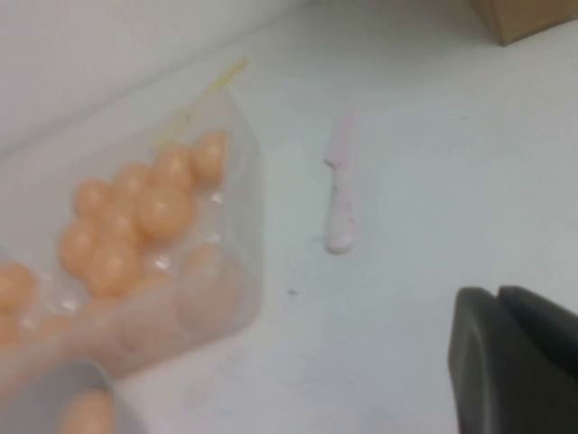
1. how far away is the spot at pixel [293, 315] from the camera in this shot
Around 34.0 cm.
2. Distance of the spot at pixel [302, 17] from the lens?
Around 68.8 cm.
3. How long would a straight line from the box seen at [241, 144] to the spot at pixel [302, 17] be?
Around 30.1 cm.
